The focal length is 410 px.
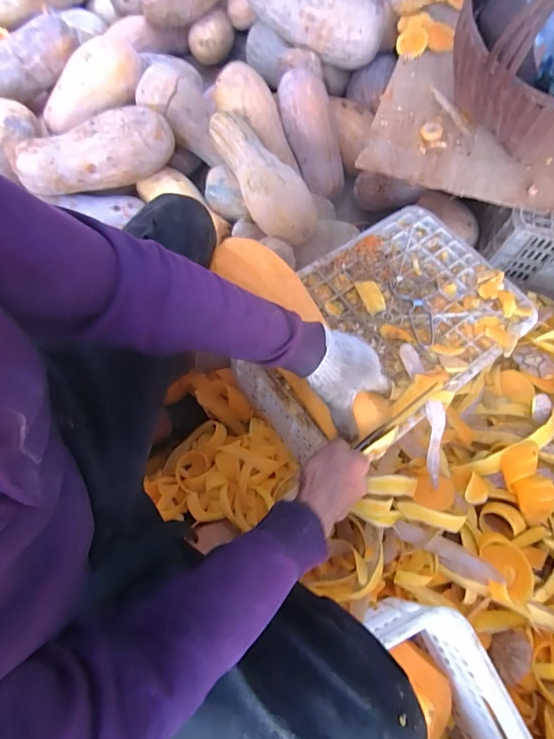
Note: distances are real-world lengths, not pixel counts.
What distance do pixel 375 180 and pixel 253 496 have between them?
922 mm

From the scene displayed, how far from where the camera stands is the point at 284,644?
404 millimetres

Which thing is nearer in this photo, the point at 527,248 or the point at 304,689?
the point at 304,689

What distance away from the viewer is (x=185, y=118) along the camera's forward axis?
103.6cm

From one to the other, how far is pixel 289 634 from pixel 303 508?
0.12 metres

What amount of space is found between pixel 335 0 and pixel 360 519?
1282 mm

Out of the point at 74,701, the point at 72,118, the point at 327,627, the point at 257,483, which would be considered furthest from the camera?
the point at 72,118

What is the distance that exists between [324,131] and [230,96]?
26.4 centimetres

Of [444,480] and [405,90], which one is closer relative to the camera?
[444,480]

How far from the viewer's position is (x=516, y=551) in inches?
27.59

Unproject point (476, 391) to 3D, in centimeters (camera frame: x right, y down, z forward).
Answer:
(41.5, 4.6, 85.5)

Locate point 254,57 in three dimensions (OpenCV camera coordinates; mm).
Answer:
(-73, -996, 1314)

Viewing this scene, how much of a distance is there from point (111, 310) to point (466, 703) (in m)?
0.76

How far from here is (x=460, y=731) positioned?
27.23 inches

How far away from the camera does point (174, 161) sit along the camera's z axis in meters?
1.18

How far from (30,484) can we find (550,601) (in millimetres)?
794

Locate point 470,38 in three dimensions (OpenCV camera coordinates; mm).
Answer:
(405, -690, 857)

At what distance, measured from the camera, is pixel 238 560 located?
1.248 ft

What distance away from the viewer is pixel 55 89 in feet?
3.28

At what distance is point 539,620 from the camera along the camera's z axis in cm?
66.4

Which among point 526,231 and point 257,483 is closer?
point 257,483

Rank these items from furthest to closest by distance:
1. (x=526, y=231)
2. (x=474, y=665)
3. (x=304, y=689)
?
(x=526, y=231) > (x=474, y=665) > (x=304, y=689)

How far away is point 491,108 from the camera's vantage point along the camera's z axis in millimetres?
871
